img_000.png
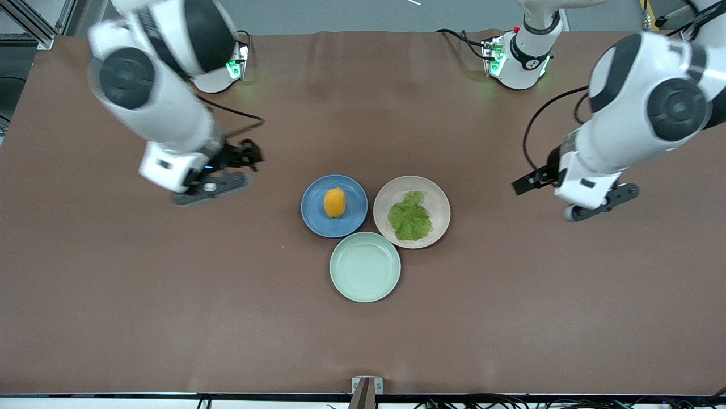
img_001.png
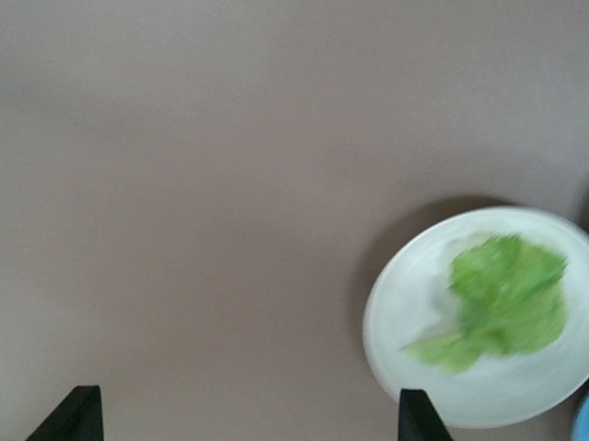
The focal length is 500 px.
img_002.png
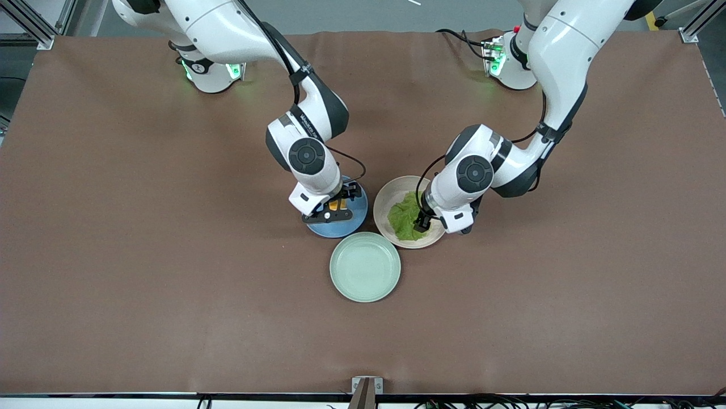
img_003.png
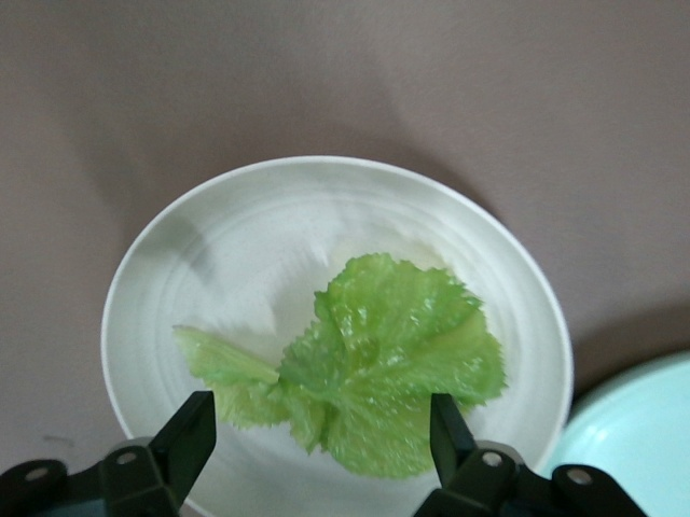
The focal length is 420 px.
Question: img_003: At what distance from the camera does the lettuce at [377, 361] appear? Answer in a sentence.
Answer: In camera coordinates, the lettuce at [377, 361] has a depth of 21.4 cm.

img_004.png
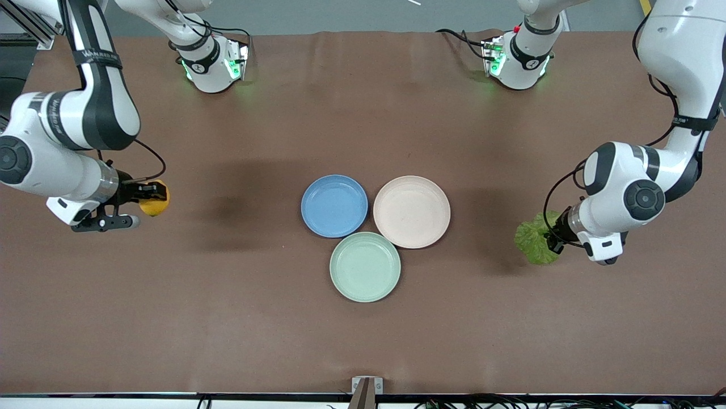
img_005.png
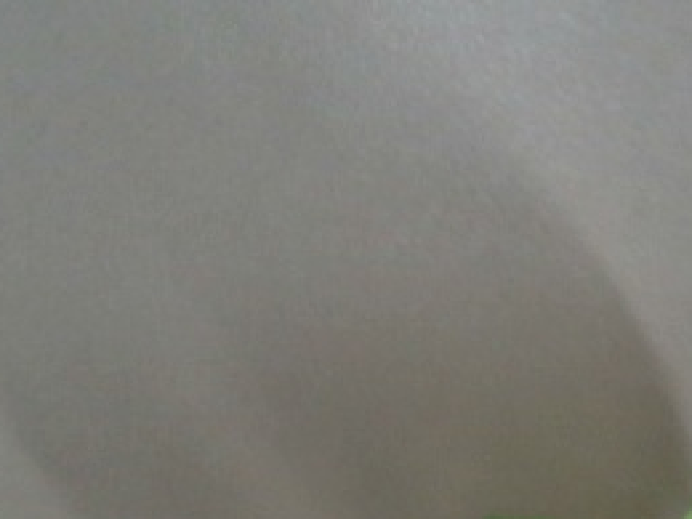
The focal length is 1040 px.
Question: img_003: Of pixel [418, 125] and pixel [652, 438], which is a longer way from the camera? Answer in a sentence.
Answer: Given pixel [418, 125] and pixel [652, 438], the farther one from the lens is pixel [652, 438].

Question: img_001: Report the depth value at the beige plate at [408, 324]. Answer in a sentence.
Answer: From the lens, the beige plate at [408, 324] is about 49.5 cm away.

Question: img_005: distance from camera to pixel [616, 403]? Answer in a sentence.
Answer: The range from the camera to pixel [616, 403] is 22.6 cm.

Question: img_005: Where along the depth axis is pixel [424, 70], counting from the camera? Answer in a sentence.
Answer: The depth at pixel [424, 70] is 23.0 cm.

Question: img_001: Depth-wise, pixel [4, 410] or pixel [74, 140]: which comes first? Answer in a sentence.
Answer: In the comparison between pixel [4, 410] and pixel [74, 140], the closer to the camera is pixel [74, 140].

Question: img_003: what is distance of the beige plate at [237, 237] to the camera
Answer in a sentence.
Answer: The depth at the beige plate at [237, 237] is 20.4 cm.

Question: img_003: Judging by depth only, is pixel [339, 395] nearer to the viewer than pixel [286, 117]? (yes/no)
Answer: No.

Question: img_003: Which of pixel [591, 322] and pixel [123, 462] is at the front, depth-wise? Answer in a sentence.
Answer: For pixel [591, 322] versus pixel [123, 462], closer to the camera is pixel [123, 462].

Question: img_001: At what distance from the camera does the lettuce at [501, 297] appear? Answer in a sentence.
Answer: The estimated depth of the lettuce at [501, 297] from the camera is 47.4 cm.

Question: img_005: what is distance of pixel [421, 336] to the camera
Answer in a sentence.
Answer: From the lens, pixel [421, 336] is about 23.4 cm away.

